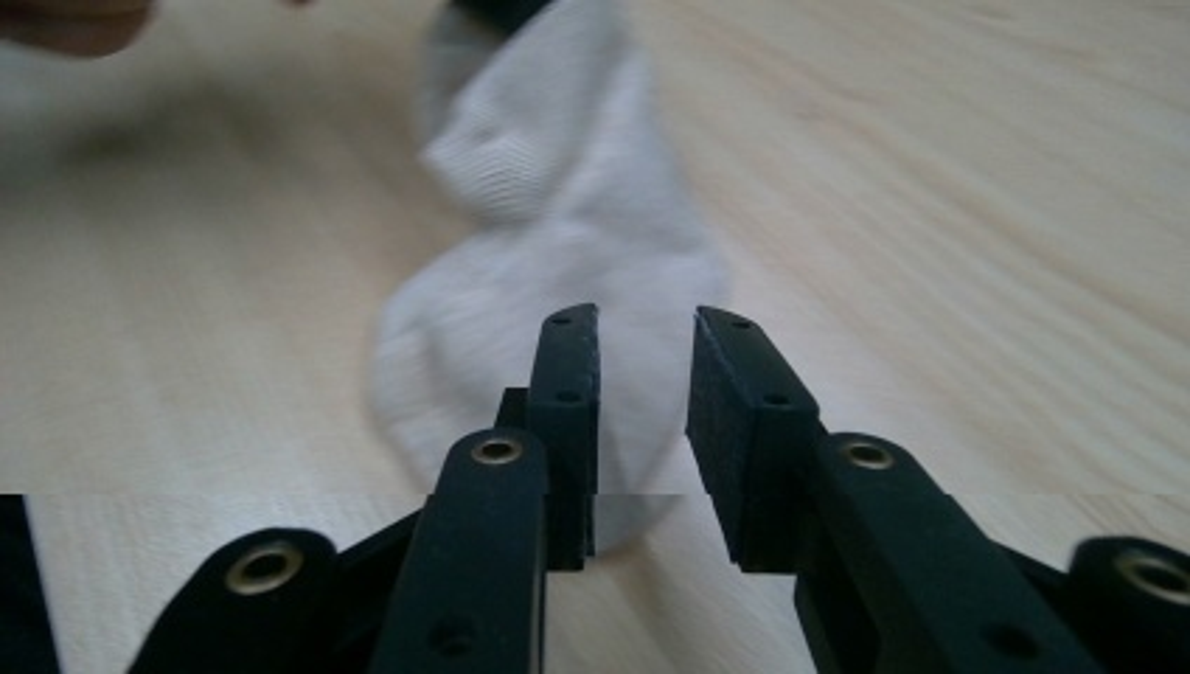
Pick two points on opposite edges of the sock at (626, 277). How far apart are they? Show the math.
True size ≈ 7.6 cm
Edge pixels: (452, 249), (726, 294)
Apparent size = √((726 - 452)² + (294 - 249)²) = 278 px
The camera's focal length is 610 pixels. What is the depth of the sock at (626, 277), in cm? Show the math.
Depth = focal length · true size / apparent size = 610 · 7.6 / 278 = 16.7 cm
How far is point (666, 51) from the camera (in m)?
0.23
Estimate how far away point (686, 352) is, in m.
0.15
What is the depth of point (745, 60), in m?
0.23
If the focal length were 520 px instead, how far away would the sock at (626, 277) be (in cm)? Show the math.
Depth = focal length · true size / apparent size = 520 · 7.6 / 278 = 14.2 cm
